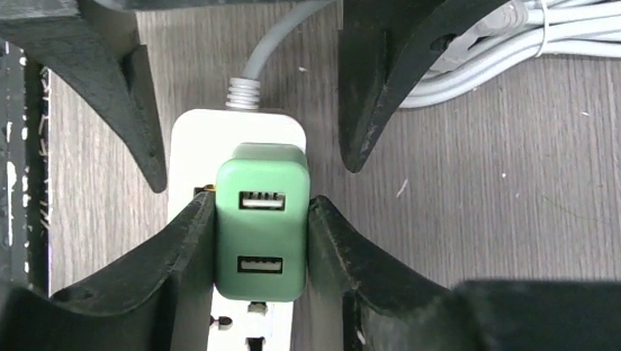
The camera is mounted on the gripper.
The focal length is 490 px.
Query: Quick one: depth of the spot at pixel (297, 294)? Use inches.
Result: 5.3 in
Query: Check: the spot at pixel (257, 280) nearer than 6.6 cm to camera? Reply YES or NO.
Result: NO
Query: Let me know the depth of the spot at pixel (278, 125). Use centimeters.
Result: 17.4 cm
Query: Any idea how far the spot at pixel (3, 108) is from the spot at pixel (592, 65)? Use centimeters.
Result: 29.5 cm
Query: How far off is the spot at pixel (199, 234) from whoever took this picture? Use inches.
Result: 4.3 in
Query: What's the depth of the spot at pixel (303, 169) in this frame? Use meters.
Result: 0.133 m
